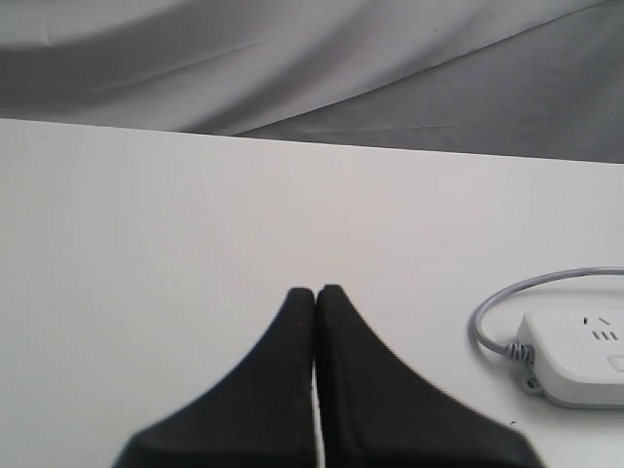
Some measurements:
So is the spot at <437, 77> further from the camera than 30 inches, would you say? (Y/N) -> Y
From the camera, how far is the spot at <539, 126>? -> Around 44.9 inches.
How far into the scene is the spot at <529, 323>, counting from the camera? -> I'd say 13.2 inches.
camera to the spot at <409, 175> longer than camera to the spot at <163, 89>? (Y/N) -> N
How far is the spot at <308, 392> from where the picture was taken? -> Maybe 2.8 inches.
